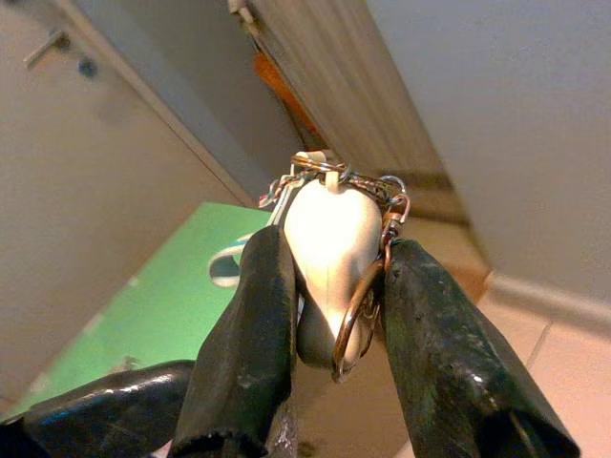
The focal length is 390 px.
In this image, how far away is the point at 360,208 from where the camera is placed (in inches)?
3.40

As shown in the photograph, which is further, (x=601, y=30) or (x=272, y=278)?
(x=601, y=30)

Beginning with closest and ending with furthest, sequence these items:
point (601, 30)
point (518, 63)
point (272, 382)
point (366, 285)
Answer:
point (272, 382)
point (366, 285)
point (601, 30)
point (518, 63)

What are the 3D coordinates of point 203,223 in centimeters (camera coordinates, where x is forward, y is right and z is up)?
(80.8, -20.8, 0.3)

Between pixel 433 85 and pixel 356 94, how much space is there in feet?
1.135

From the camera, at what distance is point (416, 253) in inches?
3.32

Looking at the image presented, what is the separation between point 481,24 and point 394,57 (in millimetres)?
138

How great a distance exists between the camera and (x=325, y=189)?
0.301ft

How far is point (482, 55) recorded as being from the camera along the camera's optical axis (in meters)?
0.454

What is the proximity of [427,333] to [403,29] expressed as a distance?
52.6 cm

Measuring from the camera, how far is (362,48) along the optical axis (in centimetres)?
74.9

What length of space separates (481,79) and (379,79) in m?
0.332

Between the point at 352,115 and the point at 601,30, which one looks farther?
the point at 352,115

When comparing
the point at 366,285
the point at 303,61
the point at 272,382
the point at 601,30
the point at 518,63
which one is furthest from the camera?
the point at 303,61

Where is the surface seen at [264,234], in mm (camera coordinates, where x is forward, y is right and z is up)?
(92, -9, -2)

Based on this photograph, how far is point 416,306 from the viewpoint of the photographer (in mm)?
70

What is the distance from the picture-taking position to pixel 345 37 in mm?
756

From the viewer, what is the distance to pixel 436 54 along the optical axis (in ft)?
1.625

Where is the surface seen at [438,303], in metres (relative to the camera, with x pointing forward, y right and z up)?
(0.067, 0.024, -0.014)

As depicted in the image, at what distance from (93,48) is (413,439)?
3.930 ft

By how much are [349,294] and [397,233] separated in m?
0.022

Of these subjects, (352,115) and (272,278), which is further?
(352,115)

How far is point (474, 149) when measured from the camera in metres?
0.574
